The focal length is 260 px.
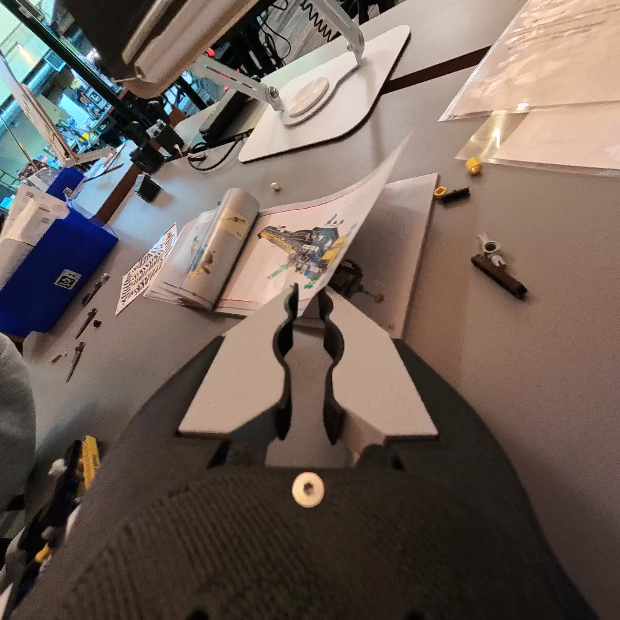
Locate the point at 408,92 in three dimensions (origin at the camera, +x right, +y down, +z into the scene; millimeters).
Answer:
(93, -205, 246)

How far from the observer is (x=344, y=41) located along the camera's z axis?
0.375 meters

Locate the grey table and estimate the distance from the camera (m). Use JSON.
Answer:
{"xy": [503, 352], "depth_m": 0.122}

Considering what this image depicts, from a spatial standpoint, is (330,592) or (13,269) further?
(13,269)

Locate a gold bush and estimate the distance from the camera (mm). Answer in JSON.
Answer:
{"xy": [473, 165], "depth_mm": 165}

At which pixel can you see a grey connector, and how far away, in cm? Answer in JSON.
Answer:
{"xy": [497, 259], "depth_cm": 13.5}

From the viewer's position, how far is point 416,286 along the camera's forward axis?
16.0 centimetres

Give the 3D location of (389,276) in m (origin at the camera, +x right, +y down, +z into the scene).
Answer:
(0.053, -0.022, 0.171)

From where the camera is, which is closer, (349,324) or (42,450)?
(349,324)

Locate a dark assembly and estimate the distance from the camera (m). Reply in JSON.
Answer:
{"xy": [349, 275], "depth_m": 0.184}

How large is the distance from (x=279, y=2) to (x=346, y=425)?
498.2 centimetres

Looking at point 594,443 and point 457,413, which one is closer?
point 457,413

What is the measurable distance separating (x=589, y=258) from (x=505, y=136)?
102mm

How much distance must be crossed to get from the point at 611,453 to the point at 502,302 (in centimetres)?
6.8

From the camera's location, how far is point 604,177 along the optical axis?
0.424 ft

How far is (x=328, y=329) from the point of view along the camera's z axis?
0.349ft

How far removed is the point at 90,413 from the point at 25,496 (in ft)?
0.421

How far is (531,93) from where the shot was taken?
0.563 ft

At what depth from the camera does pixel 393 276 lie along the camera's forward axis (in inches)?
6.69

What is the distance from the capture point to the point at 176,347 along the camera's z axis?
0.278 metres

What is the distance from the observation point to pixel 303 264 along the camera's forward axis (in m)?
0.221

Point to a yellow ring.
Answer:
(440, 192)
